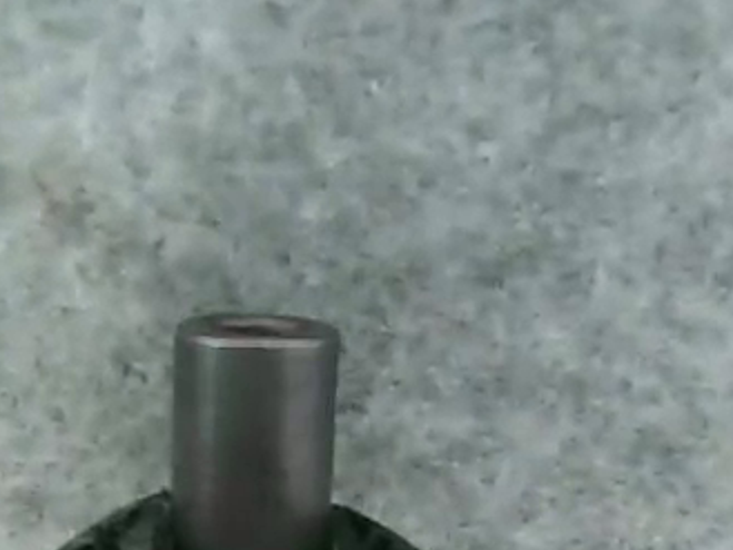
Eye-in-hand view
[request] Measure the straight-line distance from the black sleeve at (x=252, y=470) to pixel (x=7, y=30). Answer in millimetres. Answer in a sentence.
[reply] The distance from the black sleeve at (x=252, y=470) to pixel (x=7, y=30) is 63 mm.
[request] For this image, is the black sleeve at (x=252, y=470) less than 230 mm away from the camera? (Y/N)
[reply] Y
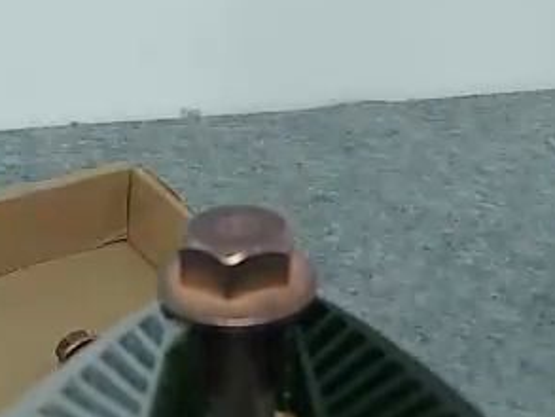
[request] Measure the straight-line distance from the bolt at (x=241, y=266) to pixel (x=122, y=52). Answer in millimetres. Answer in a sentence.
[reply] The distance from the bolt at (x=241, y=266) to pixel (x=122, y=52) is 478 mm.
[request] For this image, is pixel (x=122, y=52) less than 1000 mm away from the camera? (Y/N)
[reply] Y
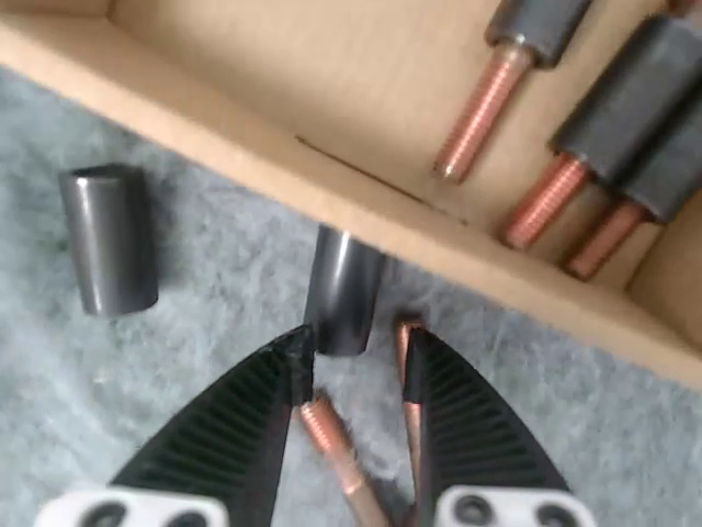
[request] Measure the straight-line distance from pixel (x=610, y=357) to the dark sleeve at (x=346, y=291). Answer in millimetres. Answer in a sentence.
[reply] The distance from pixel (x=610, y=357) to the dark sleeve at (x=346, y=291) is 89 mm.
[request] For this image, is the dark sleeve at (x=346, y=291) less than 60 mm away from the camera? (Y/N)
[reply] N
